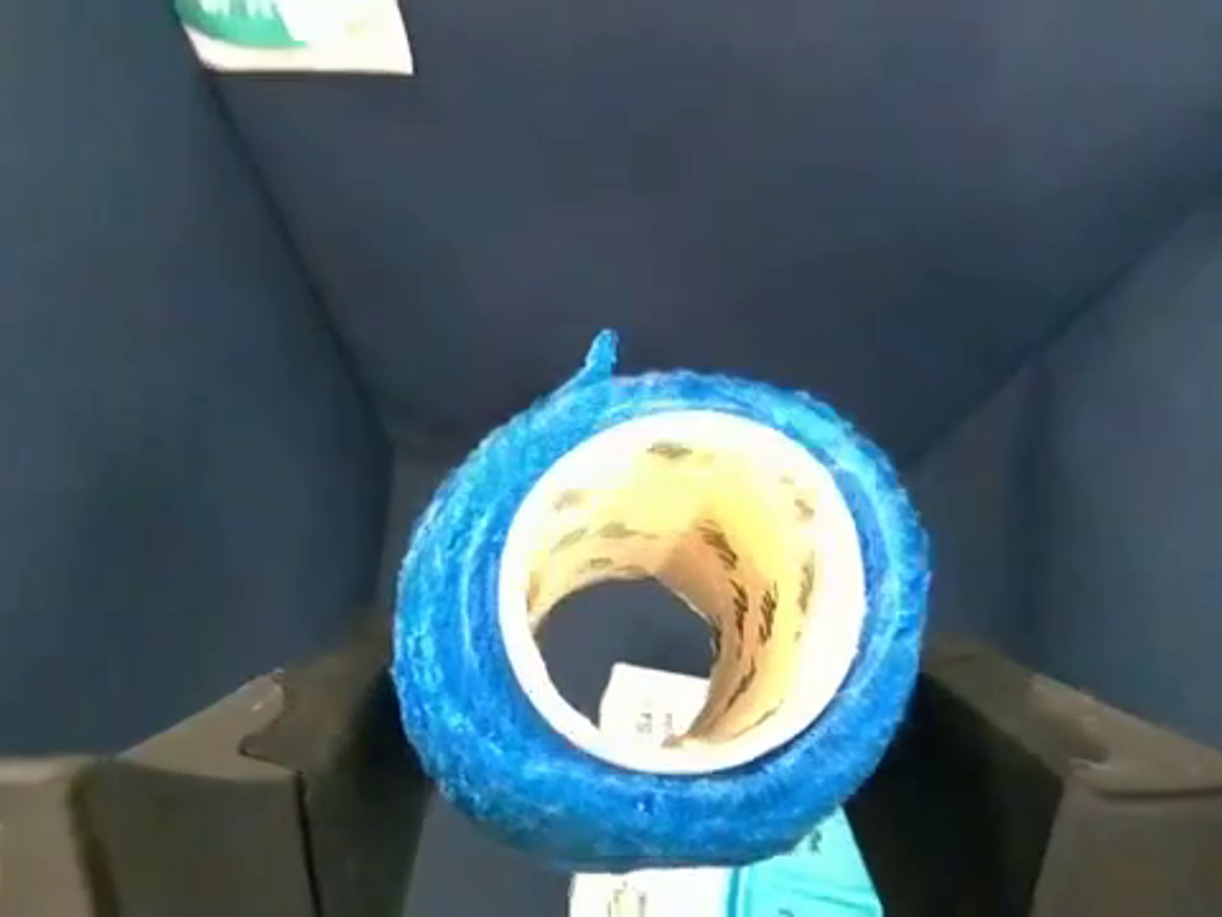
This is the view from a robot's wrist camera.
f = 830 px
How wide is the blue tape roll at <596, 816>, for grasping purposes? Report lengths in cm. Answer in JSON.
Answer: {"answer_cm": 4.3}
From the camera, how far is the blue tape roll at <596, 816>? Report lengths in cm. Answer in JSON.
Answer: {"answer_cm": 6.2}
